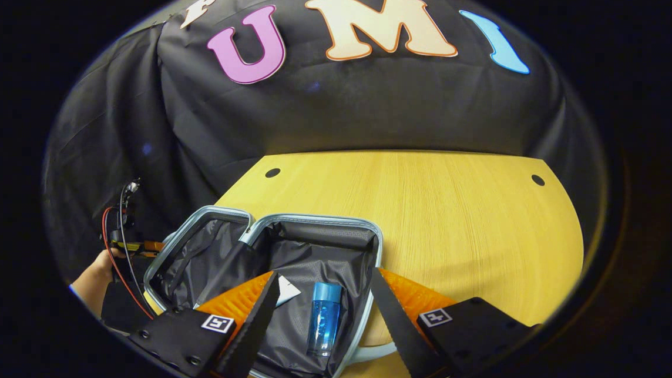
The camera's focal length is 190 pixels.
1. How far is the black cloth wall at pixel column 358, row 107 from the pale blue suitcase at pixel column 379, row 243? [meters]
Approx. 0.449 m.
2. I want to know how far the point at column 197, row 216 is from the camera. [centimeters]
Approx. 37.9 cm.
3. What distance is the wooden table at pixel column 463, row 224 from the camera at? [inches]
Approx. 13.1 in.
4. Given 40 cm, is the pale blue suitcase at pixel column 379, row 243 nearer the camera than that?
Yes.
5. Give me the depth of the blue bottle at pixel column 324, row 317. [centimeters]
Approx. 20.6 cm.
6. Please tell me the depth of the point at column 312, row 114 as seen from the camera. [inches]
Approx. 21.8 in.
